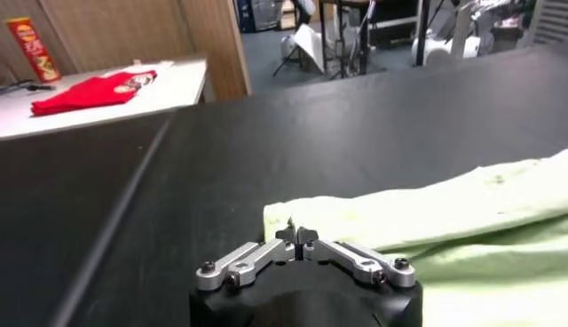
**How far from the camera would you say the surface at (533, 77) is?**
Approximately 51.7 cm.

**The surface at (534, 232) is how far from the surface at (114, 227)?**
~41.9 cm

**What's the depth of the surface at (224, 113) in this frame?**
About 57.3 cm from the camera.

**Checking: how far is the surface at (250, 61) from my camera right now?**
405.6 cm.

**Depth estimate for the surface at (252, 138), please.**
It's 47.5 cm away.

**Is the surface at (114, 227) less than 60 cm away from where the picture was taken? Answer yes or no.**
Yes

